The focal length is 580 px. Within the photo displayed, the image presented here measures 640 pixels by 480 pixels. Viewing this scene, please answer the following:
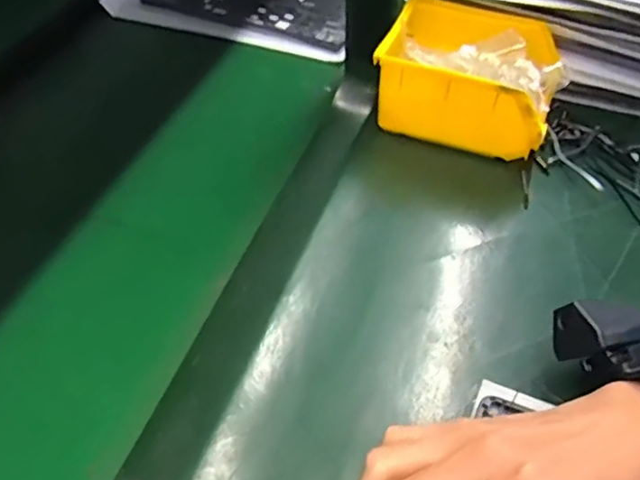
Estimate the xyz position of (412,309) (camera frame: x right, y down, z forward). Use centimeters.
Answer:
(6.4, 4.9, 39.3)

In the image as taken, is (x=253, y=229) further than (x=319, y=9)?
No

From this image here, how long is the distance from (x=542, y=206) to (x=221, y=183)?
0.840 feet

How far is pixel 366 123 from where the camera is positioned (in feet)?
1.644

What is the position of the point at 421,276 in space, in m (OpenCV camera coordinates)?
(0.072, 0.027, 0.410)

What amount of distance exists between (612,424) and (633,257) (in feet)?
0.618

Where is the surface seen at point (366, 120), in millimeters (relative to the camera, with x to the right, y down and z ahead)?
(40, -100, 500)

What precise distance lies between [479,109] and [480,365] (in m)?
0.201

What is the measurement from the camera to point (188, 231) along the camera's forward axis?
0.446m

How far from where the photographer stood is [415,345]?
0.373 meters

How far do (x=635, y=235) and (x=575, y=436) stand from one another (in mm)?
228

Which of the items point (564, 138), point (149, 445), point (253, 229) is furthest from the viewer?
point (564, 138)

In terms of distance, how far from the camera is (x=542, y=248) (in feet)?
1.371

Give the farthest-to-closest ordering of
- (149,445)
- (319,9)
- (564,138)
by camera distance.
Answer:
(319,9), (564,138), (149,445)

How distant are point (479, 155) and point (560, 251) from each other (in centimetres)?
11.0

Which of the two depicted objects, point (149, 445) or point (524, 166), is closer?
point (149, 445)

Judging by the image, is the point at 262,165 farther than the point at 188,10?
No

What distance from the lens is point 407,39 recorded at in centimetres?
47.5

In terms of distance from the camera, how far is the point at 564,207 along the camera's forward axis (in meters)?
0.443

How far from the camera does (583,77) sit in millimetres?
515

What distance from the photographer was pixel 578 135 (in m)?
0.494

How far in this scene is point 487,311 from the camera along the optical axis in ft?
1.260

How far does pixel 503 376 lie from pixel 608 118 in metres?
0.295
